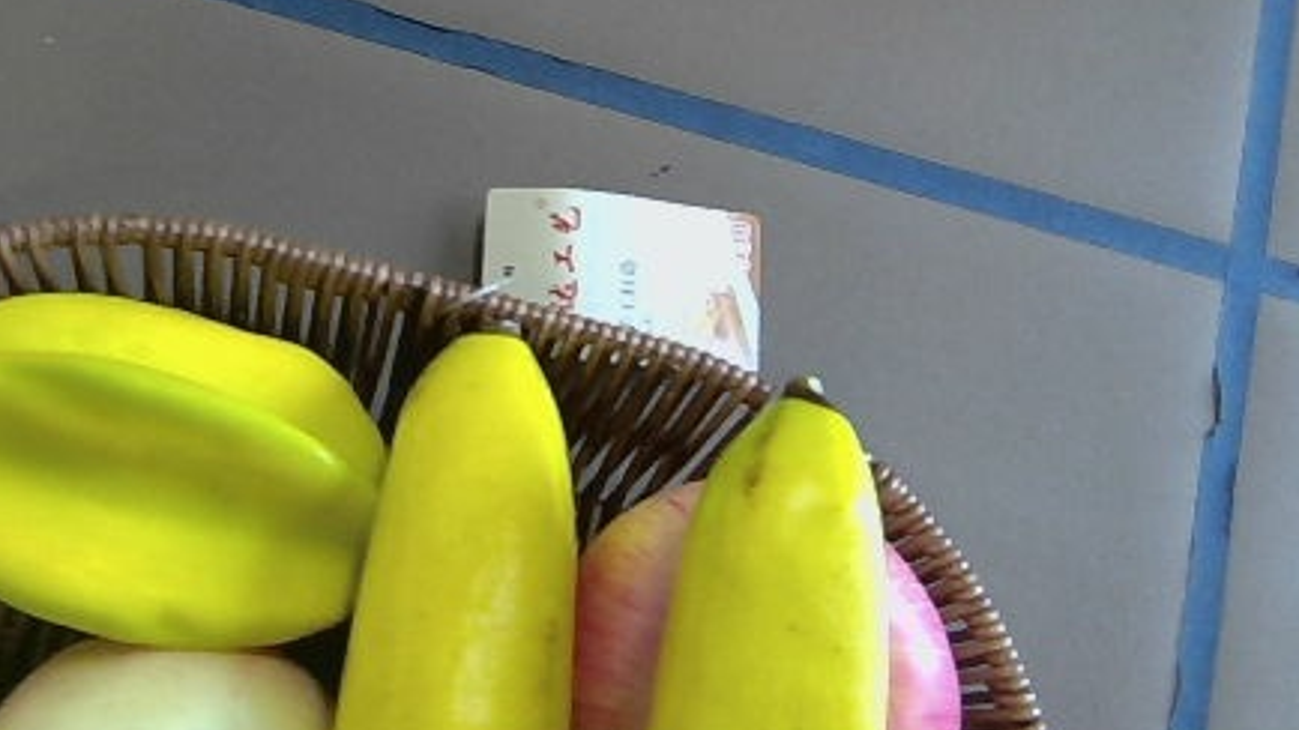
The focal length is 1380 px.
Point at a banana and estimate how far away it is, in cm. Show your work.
Pixel: (453, 698)
Edges: (351, 644), (569, 662)
Size in the image = √((569 - 351)² + (662 - 644)²) = 219 px
Physical size ≈ 3.9 cm
Distance from the camera = focal length × physical size / size in the image = 1380 × 3.9 / 219 = 24.6 cm
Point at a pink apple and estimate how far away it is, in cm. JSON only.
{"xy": [627, 578], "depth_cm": 25.6}
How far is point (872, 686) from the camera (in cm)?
20.8
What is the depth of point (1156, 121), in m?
0.376
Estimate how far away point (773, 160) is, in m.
0.362
